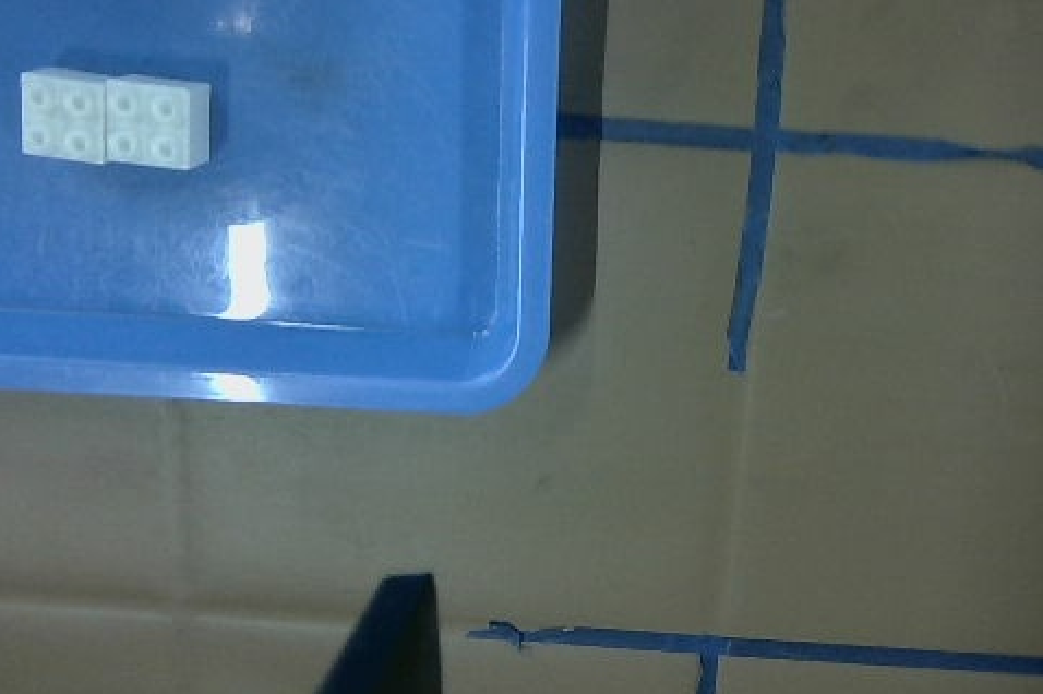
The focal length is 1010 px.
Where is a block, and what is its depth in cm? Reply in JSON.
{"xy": [62, 101], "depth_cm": 38.8}
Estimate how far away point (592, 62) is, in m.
0.402
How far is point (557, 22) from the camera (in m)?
0.369
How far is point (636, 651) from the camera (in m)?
0.472
